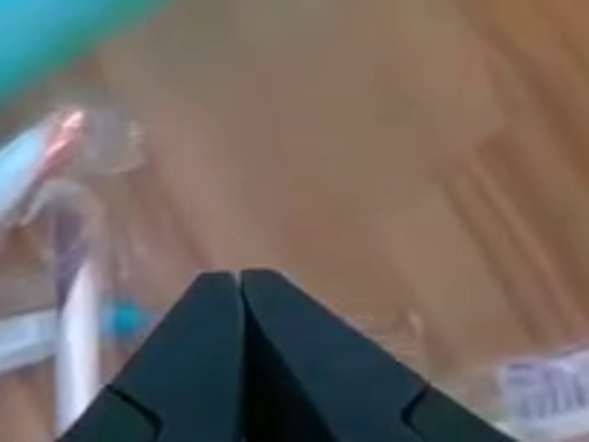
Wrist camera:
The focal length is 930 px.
The z-distance from the camera to the surface at 400,38 is 21.7 cm.
The surface at 366,35 lies at roughly 21.7 cm from the camera.
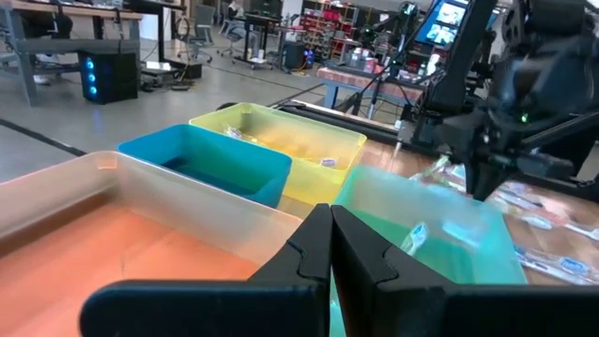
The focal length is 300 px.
The z-distance from the camera to the surface at 57,181 is 31.0 cm.
The surface at 502,224 lies at roughly 35.3 cm from the camera.
